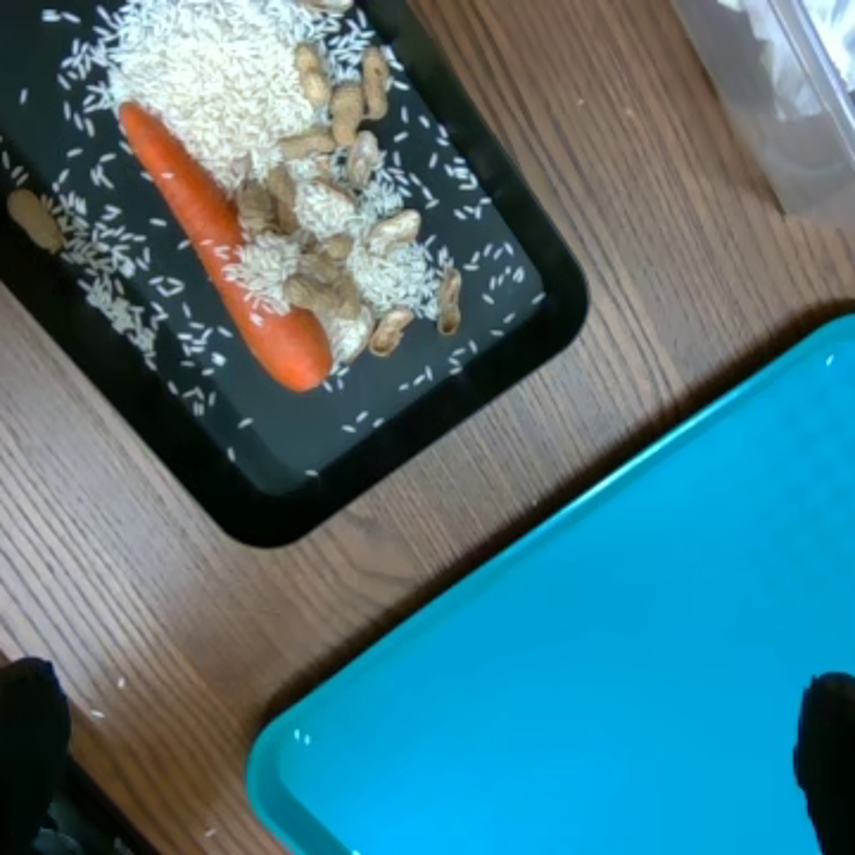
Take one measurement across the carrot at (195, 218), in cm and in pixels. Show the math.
Real size ≈ 13.4 cm
Edges: (119, 116), (319, 382)
Size in pixels = sqrt((319 - 119)^2 + (382 - 116)^2) = 333 px
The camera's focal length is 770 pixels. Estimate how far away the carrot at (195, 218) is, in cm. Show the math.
Distance from the camera = focal length * real size / size in pixels = 770 * 13.4 / 333 = 31.0 cm
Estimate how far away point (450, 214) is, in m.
0.339
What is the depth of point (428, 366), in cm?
35.6
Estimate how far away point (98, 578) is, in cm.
37.5
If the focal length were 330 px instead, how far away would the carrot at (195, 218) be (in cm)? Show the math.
Distance from the camera = focal length * real size / size in pixels = 330 * 13.4 / 333 = 13.3 cm
